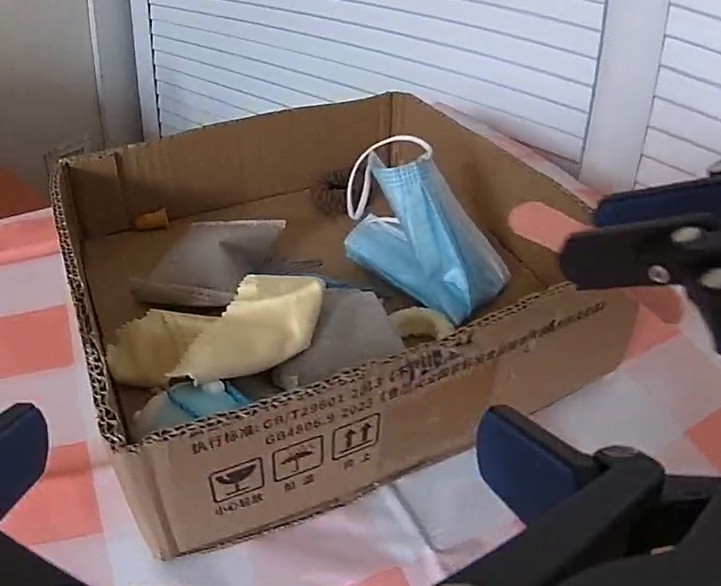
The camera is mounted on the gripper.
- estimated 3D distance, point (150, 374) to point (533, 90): 44.5 cm.
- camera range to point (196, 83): 92.0 cm.
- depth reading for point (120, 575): 24.0 cm.
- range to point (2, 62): 83.7 cm.
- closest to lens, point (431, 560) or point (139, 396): Point (431, 560).
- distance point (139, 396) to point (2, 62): 78.8 cm.
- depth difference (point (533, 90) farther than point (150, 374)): 27.9 cm.
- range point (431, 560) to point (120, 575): 12.8 cm.
